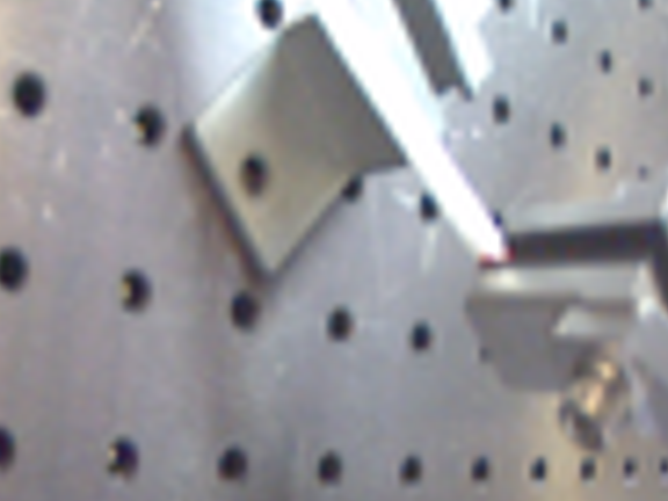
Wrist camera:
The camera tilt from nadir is 36°.
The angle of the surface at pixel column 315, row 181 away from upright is 89°.
